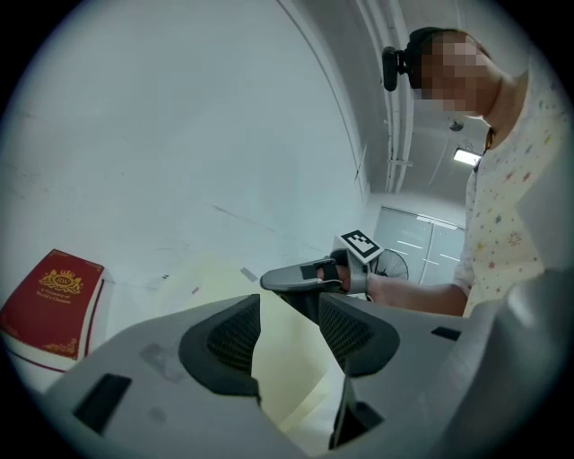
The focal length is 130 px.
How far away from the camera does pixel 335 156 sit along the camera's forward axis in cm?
91.5

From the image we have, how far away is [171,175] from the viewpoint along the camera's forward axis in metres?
0.277

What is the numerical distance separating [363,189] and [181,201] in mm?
2071

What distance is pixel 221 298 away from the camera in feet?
1.545

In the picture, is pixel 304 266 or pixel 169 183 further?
pixel 169 183

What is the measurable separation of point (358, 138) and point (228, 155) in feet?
4.721

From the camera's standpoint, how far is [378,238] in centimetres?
205.8

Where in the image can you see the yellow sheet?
(287, 380)

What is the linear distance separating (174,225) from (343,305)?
1.419ft

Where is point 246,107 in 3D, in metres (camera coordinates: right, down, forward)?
(-0.146, -0.413, 0.359)

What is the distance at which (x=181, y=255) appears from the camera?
344 millimetres

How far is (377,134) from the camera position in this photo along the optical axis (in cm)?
163.2

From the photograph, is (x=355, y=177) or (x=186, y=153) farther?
(x=355, y=177)

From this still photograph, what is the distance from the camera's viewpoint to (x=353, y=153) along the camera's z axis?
118.6 cm

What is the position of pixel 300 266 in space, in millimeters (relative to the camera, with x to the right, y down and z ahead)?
(16, 52, 174)

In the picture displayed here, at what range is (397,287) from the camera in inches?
5.90

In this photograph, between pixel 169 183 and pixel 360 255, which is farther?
pixel 169 183

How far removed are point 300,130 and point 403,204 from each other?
7.699 ft
